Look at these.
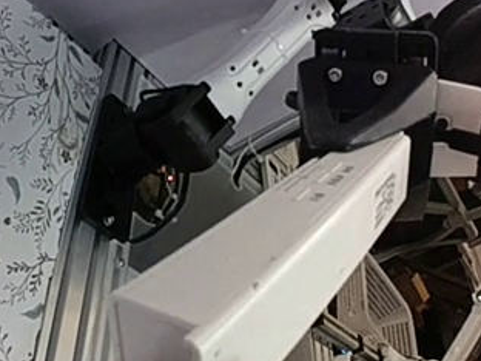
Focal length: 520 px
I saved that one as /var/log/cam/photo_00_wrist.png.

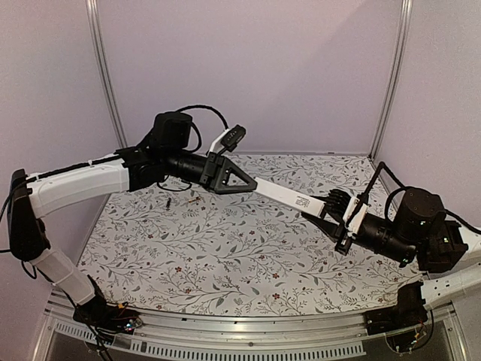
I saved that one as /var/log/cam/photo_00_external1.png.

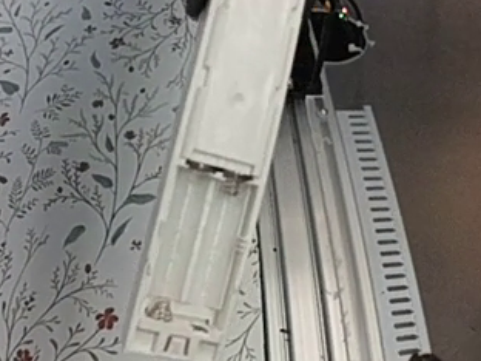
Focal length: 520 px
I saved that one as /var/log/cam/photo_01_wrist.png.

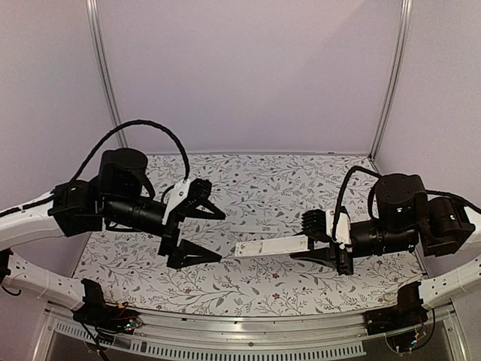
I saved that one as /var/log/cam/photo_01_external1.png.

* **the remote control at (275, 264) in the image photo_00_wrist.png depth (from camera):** 11 centimetres
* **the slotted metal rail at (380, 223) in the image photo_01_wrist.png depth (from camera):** 45 centimetres
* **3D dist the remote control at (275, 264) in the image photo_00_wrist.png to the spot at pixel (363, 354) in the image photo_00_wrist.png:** 96 centimetres
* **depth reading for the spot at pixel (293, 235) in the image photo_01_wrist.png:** 44 centimetres
